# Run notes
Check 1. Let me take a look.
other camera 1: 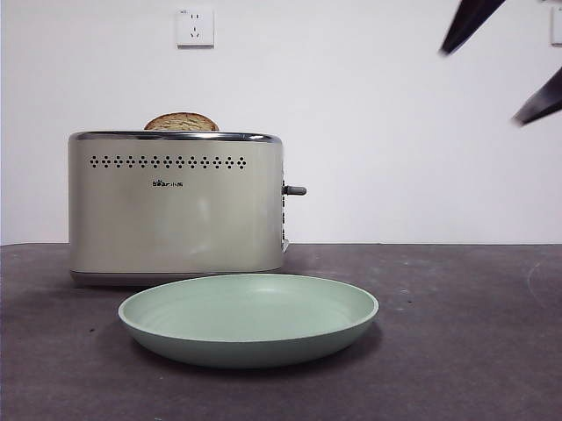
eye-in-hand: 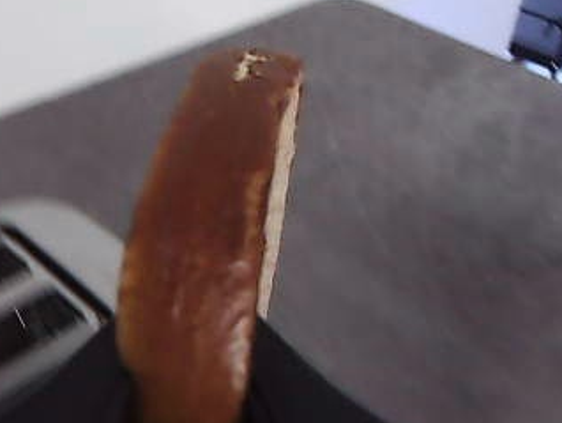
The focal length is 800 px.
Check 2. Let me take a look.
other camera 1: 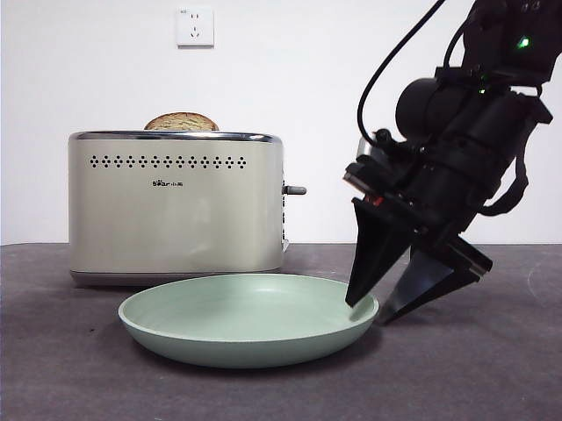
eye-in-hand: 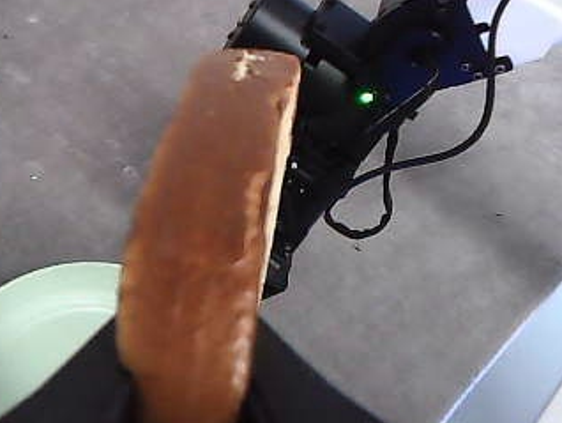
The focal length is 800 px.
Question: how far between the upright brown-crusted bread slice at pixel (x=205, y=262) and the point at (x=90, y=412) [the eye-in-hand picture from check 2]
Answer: approximately 21 millimeters

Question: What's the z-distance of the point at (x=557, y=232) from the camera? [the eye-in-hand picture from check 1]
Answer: approximately 833 millimeters

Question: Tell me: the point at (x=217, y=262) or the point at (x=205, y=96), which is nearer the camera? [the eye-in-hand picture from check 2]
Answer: the point at (x=217, y=262)

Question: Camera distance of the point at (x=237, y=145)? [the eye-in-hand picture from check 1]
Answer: approximately 103 millimeters

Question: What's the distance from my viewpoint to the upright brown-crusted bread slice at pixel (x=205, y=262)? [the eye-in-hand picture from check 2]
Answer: approximately 91 millimeters

